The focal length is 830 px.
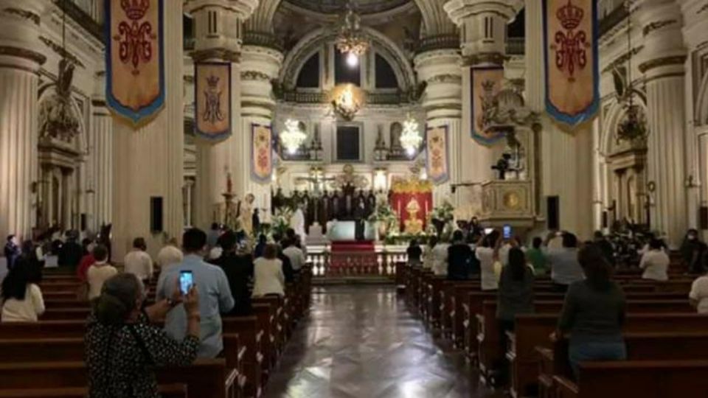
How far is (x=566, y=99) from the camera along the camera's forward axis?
1448 cm

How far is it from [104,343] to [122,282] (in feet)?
0.92

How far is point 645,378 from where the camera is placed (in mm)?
4910

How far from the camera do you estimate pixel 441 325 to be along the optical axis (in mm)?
13719

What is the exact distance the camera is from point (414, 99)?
42719 mm

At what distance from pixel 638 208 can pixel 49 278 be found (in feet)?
57.1

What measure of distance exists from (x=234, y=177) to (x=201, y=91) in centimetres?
466

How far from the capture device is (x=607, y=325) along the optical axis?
525cm

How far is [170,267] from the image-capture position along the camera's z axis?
5.48 m

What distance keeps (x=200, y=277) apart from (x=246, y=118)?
83.2ft

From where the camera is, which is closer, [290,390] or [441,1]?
[290,390]

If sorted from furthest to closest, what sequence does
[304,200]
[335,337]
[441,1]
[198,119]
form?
[304,200] > [441,1] > [198,119] > [335,337]

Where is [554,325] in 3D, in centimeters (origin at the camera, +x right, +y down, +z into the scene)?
(185, 116, 761)

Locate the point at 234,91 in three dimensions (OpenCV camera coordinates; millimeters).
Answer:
(-3362, -3050, 23375)

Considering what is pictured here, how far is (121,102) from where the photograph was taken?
13102mm

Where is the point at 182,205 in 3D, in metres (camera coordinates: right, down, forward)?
(-3.18, 0.12, 15.36)

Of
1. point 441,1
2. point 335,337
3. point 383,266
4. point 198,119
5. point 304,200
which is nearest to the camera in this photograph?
point 335,337

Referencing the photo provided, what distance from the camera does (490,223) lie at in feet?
56.2

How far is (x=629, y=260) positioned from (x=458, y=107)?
592 inches

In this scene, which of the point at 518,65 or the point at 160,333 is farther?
the point at 518,65

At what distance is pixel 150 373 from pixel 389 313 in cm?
1262

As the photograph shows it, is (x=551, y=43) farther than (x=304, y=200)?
No

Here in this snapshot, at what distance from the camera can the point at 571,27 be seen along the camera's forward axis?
14578 millimetres
